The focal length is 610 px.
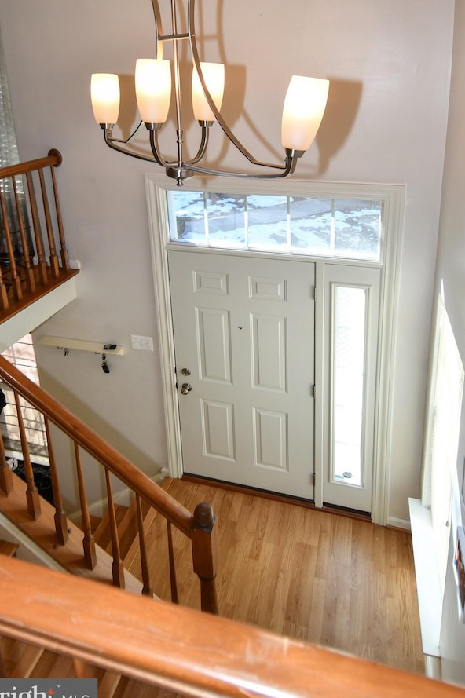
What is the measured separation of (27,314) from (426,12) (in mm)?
2905

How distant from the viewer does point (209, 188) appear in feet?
12.7

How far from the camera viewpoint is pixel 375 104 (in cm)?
333

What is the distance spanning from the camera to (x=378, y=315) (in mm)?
3765

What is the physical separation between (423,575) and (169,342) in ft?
7.25

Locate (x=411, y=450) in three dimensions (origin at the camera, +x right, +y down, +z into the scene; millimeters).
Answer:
(1165, 660, 4021)

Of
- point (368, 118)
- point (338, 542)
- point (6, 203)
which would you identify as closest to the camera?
point (368, 118)

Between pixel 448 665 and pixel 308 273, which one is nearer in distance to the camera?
pixel 448 665

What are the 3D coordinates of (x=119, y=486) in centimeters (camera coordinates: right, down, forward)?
(-91, 111, 496)

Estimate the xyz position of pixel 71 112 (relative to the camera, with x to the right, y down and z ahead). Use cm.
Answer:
(-105, -154, 395)

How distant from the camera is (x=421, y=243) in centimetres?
350

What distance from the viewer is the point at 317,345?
400cm

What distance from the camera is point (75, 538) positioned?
2.80 metres

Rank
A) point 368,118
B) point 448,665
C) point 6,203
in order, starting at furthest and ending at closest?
point 6,203 → point 368,118 → point 448,665

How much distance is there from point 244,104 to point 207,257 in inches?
38.8

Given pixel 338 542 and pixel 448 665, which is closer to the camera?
pixel 448 665

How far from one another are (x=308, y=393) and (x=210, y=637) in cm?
357

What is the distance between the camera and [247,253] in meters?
3.95

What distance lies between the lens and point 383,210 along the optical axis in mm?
3523

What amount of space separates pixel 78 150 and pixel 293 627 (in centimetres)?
326

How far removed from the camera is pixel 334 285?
12.5 ft

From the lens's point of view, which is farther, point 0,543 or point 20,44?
point 20,44

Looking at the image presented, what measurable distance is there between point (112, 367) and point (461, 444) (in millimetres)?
2905
